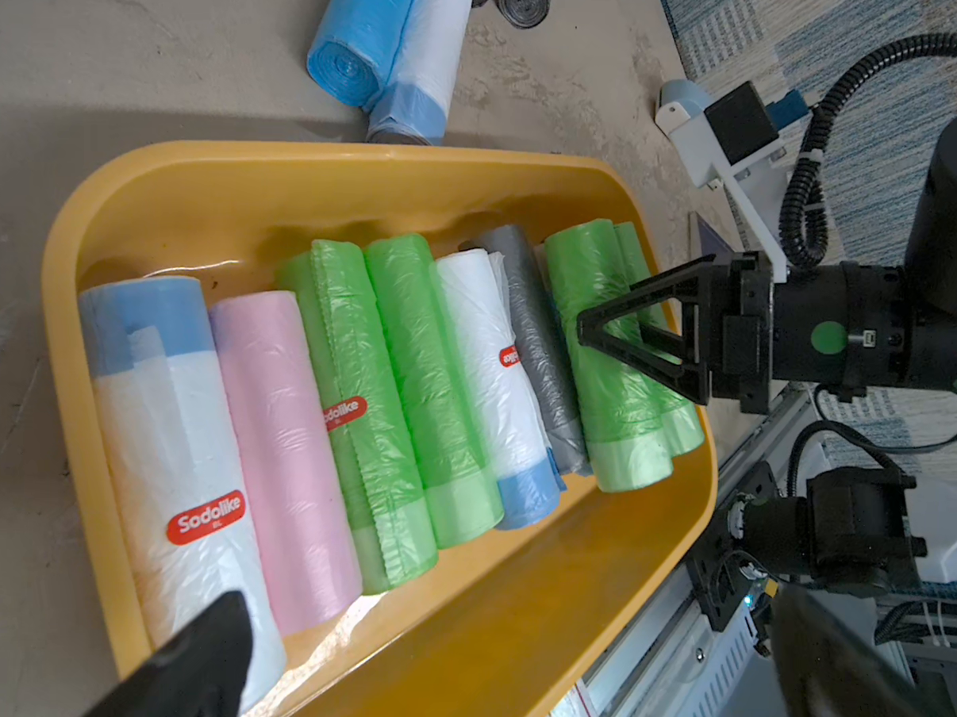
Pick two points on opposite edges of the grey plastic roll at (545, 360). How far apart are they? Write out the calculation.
Real size: about 14.7 cm
Endpoints: (493, 230), (588, 465)
Size in pixels = sqrt((588 - 493)^2 + (465 - 230)^2) = 253 px
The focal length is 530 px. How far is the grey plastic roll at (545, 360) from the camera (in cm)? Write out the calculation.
Depth = focal length * real size / size in pixels = 530 * 14.7 / 253 = 30.8 cm
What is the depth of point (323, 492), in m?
0.224
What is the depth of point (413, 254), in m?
0.278
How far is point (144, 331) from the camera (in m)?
0.188
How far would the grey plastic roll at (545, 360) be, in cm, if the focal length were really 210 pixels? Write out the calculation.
Depth = focal length * real size / size in pixels = 210 * 14.7 / 253 = 12.2 cm
